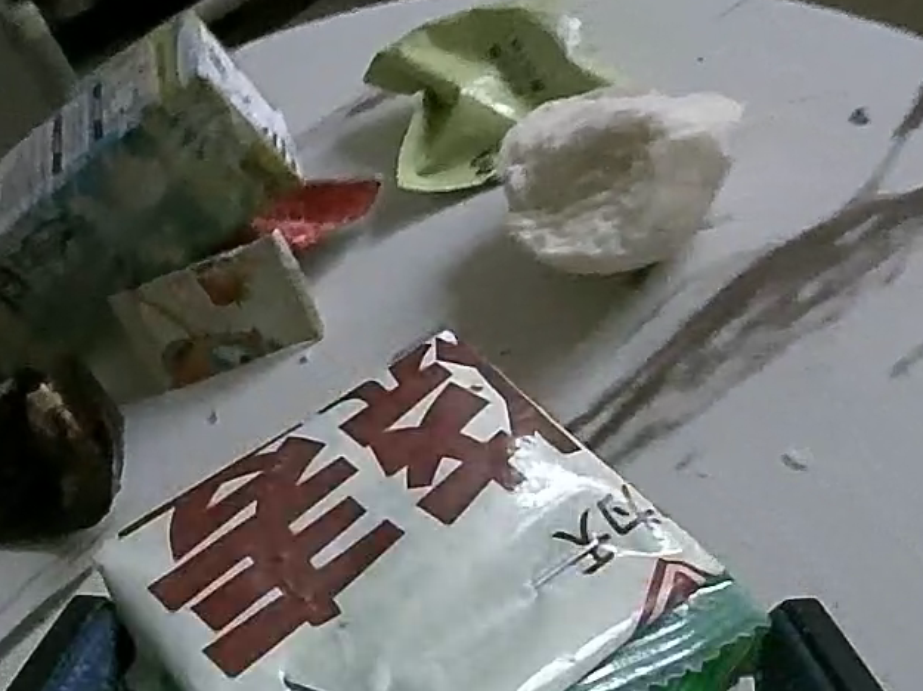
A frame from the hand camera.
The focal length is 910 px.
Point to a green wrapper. (477, 86)
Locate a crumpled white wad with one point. (610, 174)
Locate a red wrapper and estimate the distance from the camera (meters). (322, 204), 0.26 m
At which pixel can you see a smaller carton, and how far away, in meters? (211, 307), 0.23 m
